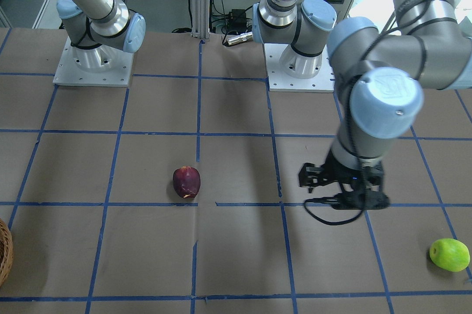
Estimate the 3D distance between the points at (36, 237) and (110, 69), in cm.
60.1
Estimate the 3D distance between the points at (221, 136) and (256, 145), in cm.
11.5
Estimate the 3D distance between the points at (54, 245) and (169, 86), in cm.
60.1
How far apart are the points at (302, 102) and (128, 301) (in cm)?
80.4
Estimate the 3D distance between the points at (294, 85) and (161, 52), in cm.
50.7
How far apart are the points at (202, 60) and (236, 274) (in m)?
0.76
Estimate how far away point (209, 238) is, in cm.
80.5
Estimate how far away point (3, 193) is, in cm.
83.9
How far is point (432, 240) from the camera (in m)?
0.82
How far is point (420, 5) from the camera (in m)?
0.46
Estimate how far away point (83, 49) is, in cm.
100.4
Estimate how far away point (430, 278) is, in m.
0.78
